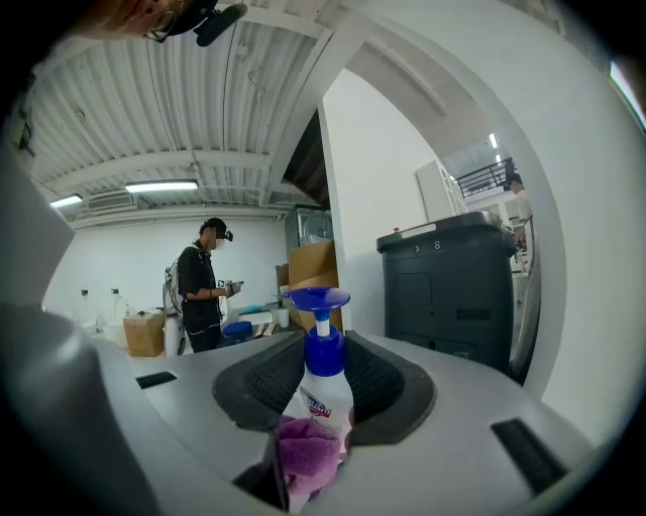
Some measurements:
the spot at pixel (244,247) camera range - 3.072 m
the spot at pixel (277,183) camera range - 2.289 m
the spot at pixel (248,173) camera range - 2.226 m
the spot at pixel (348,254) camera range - 0.846 m
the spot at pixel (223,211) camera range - 2.690 m
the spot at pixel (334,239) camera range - 0.922 m
